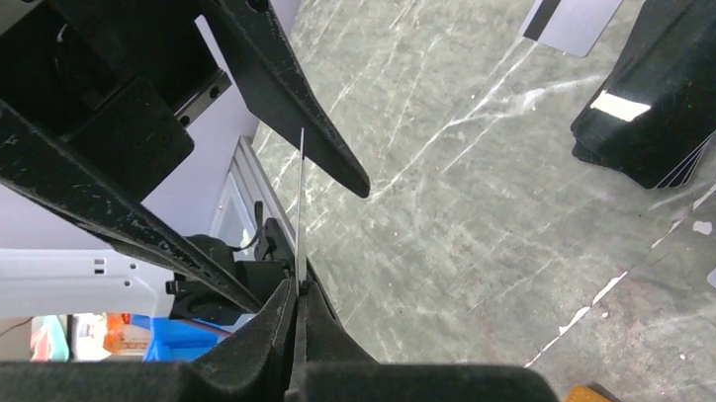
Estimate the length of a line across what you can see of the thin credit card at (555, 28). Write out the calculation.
Actual size ≈ 5.1 cm
Edge pixels: (521, 28), (604, 28)
Apparent size = 604 − 521 = 83 px
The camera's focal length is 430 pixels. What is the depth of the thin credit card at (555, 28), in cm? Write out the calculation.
Depth = focal length × actual size / apparent size = 430 × 5.1 / 83 = 26.4 cm
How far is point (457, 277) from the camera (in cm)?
31.4
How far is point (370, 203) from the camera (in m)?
0.409
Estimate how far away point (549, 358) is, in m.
0.252
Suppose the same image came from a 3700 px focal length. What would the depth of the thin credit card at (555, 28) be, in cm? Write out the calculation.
Depth = focal length × actual size / apparent size = 3700 × 5.1 / 83 = 227.3 cm
